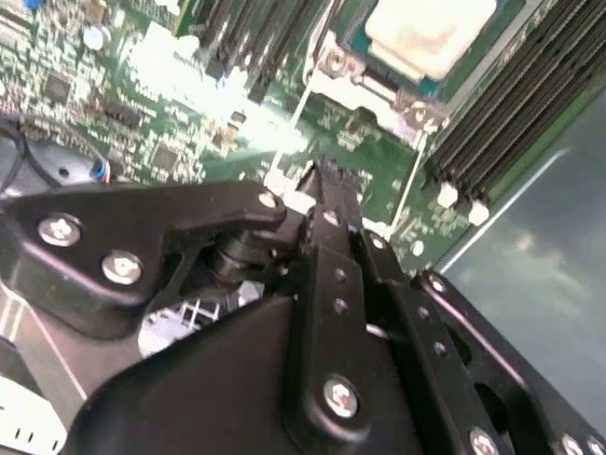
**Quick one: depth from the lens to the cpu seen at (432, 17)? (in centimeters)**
17.4 centimetres

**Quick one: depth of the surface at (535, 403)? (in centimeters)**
9.0 centimetres

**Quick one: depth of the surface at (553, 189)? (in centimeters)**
20.0 centimetres

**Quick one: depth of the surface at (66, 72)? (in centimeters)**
19.7 centimetres

